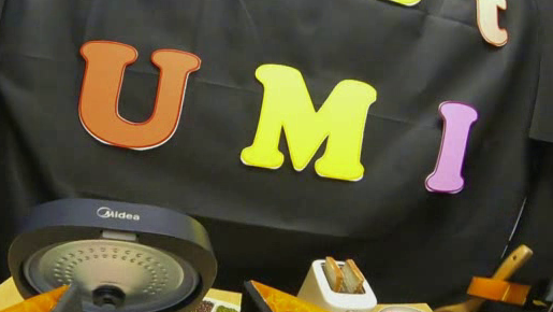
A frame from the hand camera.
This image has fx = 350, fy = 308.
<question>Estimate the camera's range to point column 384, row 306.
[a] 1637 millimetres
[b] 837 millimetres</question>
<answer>b</answer>
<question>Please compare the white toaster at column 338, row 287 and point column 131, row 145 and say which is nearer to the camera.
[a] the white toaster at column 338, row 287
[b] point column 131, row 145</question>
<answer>a</answer>
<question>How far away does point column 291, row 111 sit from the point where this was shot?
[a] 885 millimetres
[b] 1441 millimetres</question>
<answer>a</answer>
